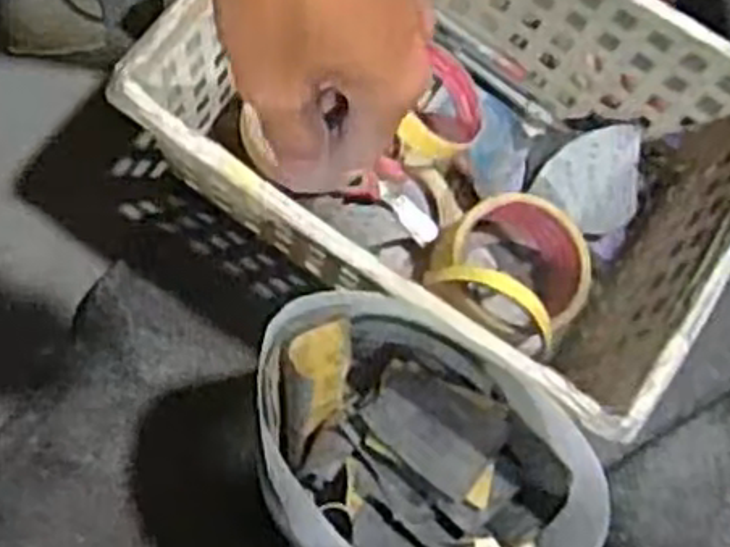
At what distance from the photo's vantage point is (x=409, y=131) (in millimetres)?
656

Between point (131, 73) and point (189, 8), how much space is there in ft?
0.168

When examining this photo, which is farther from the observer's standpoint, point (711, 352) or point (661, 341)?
point (711, 352)

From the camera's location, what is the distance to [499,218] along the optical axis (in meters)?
0.697

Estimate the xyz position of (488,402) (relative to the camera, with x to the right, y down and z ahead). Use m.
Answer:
(0.068, 0.072, 0.608)

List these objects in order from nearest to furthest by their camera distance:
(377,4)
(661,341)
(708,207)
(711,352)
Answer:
(377,4)
(661,341)
(708,207)
(711,352)

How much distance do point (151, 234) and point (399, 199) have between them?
0.165m

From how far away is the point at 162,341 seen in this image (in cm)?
66.2

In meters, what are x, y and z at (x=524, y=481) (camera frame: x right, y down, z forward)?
(0.083, 0.109, 0.579)

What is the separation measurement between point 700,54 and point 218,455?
366 mm

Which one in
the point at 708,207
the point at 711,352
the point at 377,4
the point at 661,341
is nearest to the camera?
the point at 377,4

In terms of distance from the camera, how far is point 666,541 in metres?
0.665

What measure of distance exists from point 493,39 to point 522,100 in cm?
4.7

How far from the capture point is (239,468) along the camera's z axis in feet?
2.086

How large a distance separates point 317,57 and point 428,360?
0.336 metres

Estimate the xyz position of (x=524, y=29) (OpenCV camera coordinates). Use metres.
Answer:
(0.103, -0.159, 0.693)

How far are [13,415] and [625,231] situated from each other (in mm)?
410

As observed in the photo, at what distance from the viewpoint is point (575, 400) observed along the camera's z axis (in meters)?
0.543

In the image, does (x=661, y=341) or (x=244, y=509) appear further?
(x=244, y=509)

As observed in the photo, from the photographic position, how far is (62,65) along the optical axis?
710mm

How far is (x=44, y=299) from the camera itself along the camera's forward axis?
26.25 inches

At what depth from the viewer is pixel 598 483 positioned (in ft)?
1.754

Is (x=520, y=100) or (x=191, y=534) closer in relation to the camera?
(x=191, y=534)
